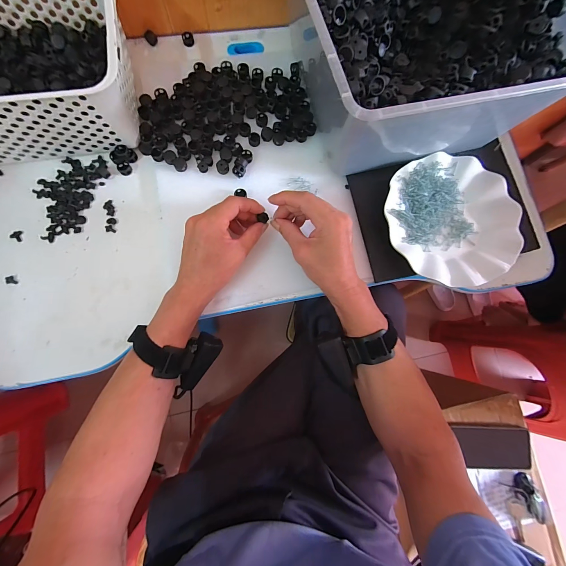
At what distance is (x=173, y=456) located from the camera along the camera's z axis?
858mm

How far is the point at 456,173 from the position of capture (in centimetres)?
39.4

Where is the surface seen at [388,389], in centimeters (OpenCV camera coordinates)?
(12.5, 12.5, 32.8)

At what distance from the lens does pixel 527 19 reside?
308 millimetres

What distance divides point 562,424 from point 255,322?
1.143 metres

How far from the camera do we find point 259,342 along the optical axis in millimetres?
1472

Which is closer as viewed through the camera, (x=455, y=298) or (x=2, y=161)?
(x=2, y=161)

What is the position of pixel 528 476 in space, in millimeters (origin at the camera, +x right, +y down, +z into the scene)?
(471, 372, 535)

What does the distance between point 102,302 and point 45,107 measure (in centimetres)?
22.2

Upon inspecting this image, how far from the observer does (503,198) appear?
379 millimetres

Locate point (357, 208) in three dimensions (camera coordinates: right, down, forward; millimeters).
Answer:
(106, -107, 397)

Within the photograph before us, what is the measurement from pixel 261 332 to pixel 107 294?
113.3cm

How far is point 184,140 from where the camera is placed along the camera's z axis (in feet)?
1.276

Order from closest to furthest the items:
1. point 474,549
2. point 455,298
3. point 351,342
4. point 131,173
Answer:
point 474,549
point 351,342
point 131,173
point 455,298

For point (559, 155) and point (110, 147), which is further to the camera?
point (559, 155)

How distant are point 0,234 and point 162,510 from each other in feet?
1.361

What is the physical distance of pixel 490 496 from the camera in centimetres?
53.8

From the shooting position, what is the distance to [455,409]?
55.9 cm

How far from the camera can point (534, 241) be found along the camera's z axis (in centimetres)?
40.7

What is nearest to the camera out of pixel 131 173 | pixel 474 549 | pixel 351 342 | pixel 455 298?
pixel 474 549

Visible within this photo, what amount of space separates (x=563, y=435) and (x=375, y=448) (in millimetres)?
629

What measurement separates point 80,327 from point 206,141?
0.975 ft

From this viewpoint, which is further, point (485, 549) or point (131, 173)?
point (131, 173)
